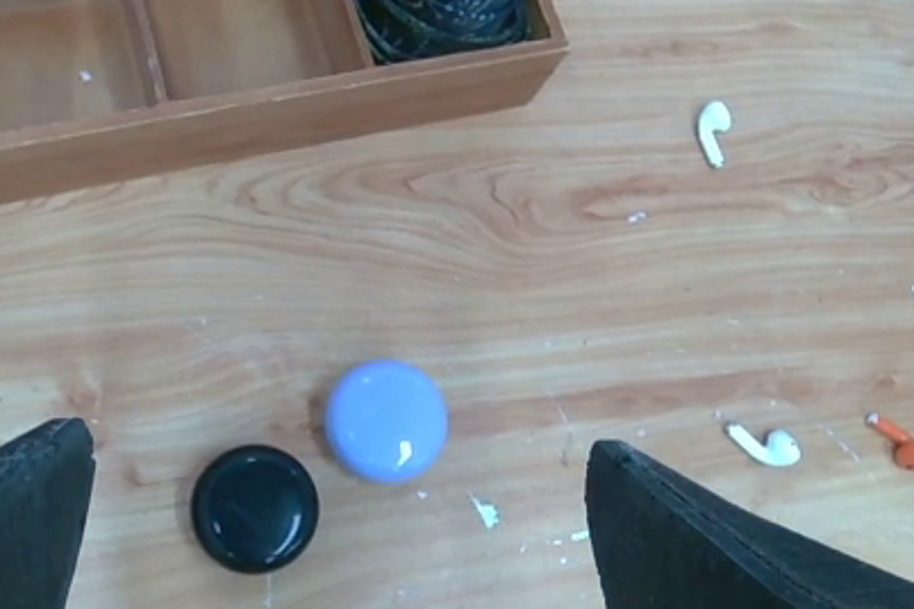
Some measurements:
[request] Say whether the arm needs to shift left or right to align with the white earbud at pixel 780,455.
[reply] right
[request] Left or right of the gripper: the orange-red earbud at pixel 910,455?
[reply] right
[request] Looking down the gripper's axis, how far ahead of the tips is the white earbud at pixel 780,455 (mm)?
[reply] 136 millimetres
